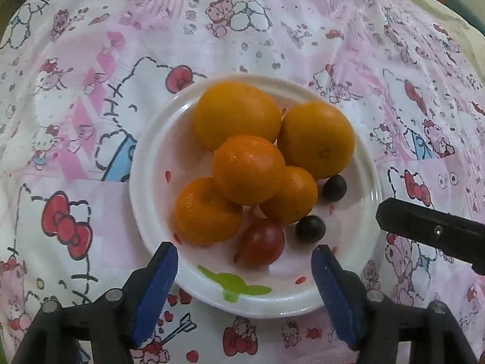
Determine whether the tomato is wider than 2 inches.
Answer:
No
Find the real distance, not the image one, between the oranges located at (248, 169) and the tomato located at (262, 242). Measure in inches.
Answer:
Roughly 2 inches in a straight line.
Checking: how far is the plate from my camera right now, in inches?
Answer:
Depth: 6 inches.
